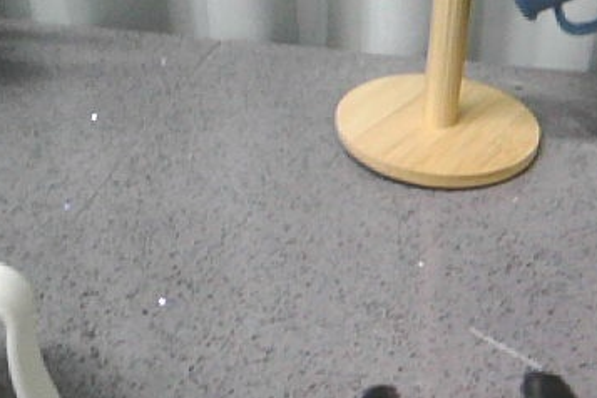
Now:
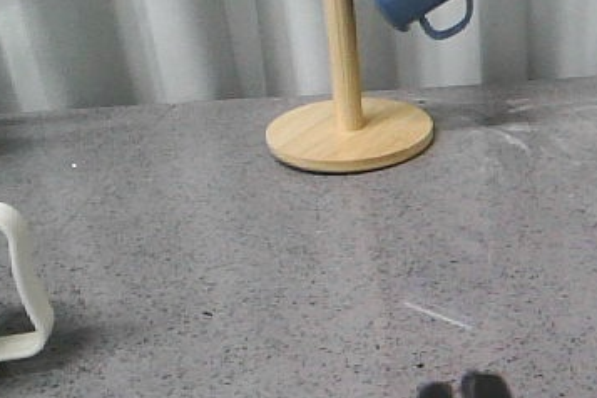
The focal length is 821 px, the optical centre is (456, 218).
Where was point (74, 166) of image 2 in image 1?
[94, 118]
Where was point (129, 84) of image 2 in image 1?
[166, 4]
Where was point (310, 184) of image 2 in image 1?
[388, 198]
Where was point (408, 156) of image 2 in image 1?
[511, 174]
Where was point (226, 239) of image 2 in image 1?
[285, 274]
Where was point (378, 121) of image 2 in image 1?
[474, 116]
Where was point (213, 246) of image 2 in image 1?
[268, 283]
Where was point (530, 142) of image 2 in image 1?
out of view
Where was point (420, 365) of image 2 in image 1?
out of view
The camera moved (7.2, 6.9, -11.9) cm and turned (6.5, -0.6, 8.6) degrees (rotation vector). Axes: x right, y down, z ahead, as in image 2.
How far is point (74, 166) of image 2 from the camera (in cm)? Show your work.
Match in image 1: (94, 118)
Lens distortion: small
Without the rotation = (94, 118) rotated by (-6.5, 0.6, -8.6) degrees = (102, 266)
Parallax in y = 266 - 166 = 100 px
Pixels from centre = 266 - 218 = 48 px
Depth = (focal length * move down - pixels from centre * move ahead) / parallax = (821 * 6.9 - 48 * (-11.9)) / 100 = (5664.9 - (-571.2)) / 100 = 6236.1 / 100 = 62.4 cm
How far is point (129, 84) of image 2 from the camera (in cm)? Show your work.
Match in image 1: (166, 4)
Lens distortion: small
Without the rotation = (166, 4) rotated by (-6.5, 0.6, -8.6) degrees = (160, 145)
Parallax in y = 145 - 84 = 61 px
Pixels from centre = 145 - 218 = -73 px
Depth = (focal length * move down - pixels from centre * move ahead) / parallax = (821 * 6.9 - (-73) * (-11.9)) / 61 = (5664.9 - 868.7) / 61 = 4796.2 / 61 = 78.6 cm
